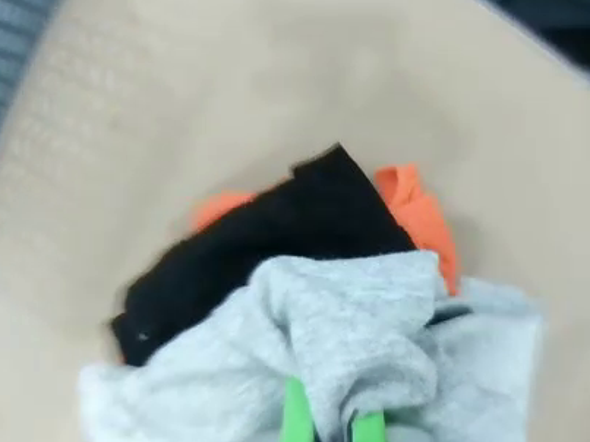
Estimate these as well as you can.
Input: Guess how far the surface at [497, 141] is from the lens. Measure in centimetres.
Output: 32.6 centimetres or so.
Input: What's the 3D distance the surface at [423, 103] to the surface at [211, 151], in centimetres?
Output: Looks like 13.9 centimetres.
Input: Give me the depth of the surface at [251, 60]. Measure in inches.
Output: 13.1 inches, roughly.
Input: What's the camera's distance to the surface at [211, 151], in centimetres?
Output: 34.4 centimetres.
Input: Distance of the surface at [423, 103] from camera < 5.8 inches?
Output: No.
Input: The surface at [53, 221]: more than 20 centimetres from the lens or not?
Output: Yes.
